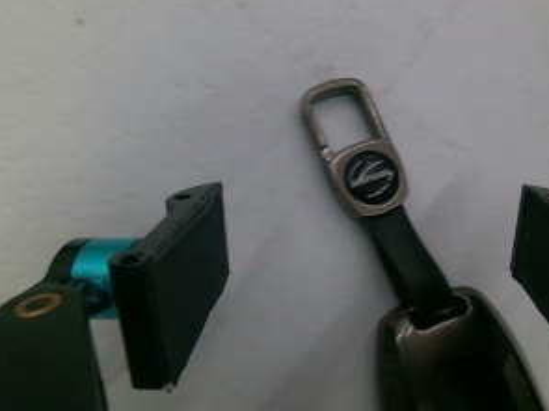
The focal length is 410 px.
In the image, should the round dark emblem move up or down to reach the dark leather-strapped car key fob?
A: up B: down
B
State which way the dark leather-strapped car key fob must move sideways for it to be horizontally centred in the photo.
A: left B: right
A
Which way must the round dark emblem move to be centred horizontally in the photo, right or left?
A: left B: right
A
